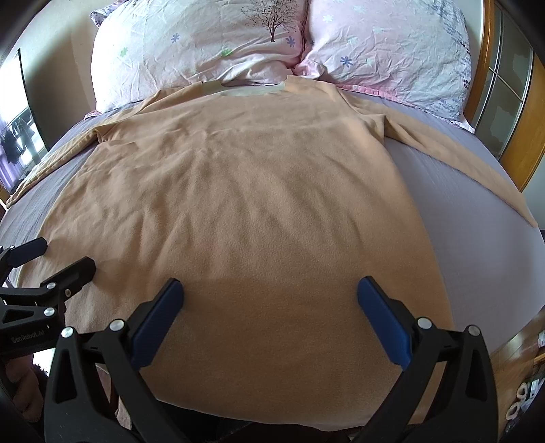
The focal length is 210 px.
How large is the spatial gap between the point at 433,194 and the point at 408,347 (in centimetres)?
21.1

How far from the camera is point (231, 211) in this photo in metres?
0.127

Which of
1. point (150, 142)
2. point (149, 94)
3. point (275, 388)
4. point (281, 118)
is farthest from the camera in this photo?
point (149, 94)

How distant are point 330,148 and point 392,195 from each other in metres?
0.070

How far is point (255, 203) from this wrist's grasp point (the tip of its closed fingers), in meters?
0.050

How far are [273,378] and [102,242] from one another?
0.436 feet

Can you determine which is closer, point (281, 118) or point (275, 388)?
point (275, 388)

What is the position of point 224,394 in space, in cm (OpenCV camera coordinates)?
(-2.0, 7.3, 6.7)

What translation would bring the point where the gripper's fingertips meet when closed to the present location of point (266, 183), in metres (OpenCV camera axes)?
(-0.005, -0.064, 0.012)

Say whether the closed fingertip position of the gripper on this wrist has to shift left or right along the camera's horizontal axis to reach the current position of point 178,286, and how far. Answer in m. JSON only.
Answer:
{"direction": "left", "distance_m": 0.045}

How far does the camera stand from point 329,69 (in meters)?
0.348

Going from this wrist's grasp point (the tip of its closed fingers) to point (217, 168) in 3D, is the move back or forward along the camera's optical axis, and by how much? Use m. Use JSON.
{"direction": "forward", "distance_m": 0.023}

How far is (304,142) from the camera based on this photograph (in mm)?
179

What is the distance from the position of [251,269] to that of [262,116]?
0.180 m

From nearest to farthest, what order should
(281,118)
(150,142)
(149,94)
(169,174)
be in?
(169,174)
(150,142)
(281,118)
(149,94)

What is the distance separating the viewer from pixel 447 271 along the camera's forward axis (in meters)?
0.123

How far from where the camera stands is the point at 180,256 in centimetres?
10.8

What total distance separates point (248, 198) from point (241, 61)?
374 millimetres

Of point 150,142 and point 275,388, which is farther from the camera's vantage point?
point 150,142

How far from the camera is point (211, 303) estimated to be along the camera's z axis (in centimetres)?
9.4

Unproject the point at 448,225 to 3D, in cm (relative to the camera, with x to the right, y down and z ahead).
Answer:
(17.9, 0.2, 15.5)

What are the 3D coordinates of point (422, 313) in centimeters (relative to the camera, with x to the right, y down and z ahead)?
(8.6, 5.1, 8.8)

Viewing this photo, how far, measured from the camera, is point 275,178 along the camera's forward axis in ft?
0.474

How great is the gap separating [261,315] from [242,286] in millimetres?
17

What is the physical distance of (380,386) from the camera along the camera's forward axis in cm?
6.6

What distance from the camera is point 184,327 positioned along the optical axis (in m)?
0.085

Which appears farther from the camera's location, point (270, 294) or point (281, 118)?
point (281, 118)
